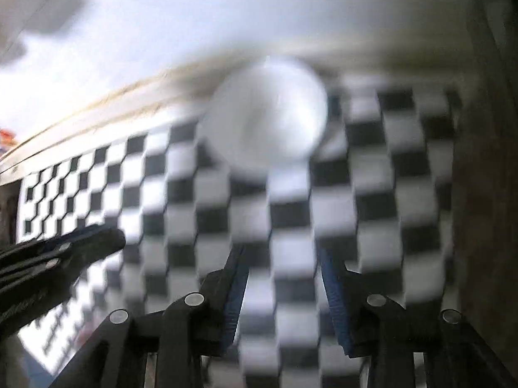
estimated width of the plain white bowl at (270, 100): 0.12 m
